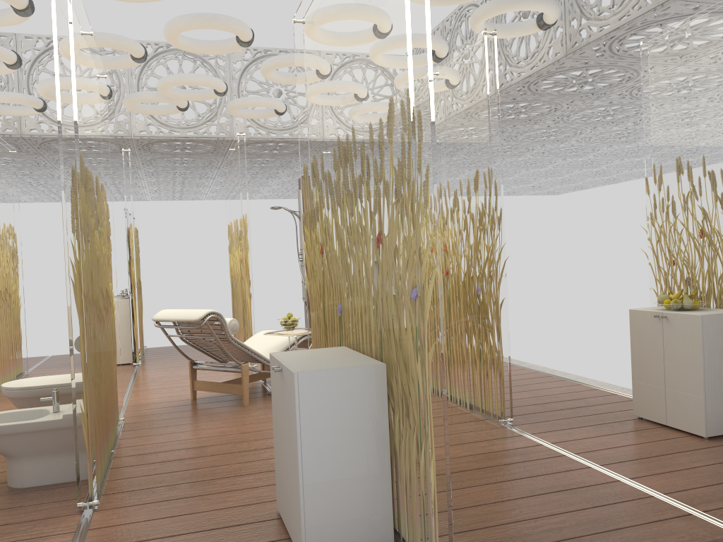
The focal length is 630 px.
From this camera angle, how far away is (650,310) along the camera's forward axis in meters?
4.03

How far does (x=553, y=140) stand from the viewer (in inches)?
365

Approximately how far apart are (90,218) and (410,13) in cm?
201

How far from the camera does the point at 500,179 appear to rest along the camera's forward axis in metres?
4.11

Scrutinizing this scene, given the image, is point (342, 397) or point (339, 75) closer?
point (342, 397)

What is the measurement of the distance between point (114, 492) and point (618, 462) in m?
2.64

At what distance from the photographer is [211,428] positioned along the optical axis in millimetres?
4425

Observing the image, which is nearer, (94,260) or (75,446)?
(75,446)

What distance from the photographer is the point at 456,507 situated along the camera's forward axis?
2821 millimetres

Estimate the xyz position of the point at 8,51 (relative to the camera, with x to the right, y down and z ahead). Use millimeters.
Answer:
(-3036, -1883, 5379)

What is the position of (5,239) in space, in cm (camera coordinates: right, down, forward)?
(-374, -33, 657)

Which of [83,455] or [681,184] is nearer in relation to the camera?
[83,455]

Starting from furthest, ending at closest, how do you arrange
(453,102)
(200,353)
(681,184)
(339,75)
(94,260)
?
1. (200,353)
2. (453,102)
3. (681,184)
4. (94,260)
5. (339,75)

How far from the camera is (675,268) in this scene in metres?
4.25

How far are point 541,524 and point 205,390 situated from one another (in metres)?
3.42

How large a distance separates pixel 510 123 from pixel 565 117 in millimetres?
666

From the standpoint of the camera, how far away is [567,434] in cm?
387

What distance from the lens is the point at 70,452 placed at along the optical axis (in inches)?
135

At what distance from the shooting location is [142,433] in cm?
436

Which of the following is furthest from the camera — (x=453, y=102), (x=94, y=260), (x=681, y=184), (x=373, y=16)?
(x=453, y=102)

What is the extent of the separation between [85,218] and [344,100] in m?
1.39

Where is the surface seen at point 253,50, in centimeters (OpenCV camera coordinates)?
(-142, -290, 822)

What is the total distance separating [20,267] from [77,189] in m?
4.91
